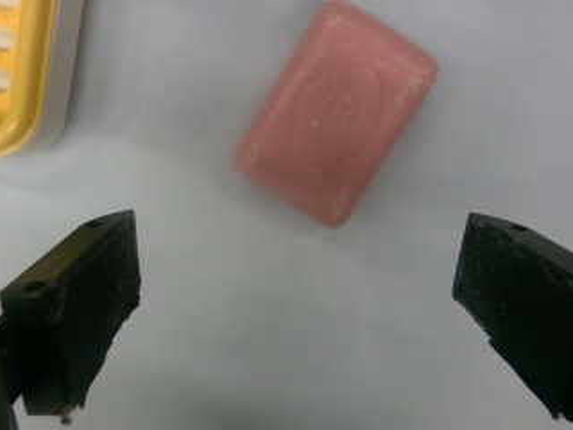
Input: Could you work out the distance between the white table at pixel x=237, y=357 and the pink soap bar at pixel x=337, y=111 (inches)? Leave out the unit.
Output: 4.9
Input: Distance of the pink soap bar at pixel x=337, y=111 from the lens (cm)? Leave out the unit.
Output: 14.9
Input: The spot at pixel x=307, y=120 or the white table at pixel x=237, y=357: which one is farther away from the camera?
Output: white table at pixel x=237, y=357
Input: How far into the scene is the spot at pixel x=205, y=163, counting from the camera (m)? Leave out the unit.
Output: 0.178
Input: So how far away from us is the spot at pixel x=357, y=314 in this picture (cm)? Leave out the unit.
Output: 19.1
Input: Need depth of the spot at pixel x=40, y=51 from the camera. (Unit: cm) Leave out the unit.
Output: 13.4
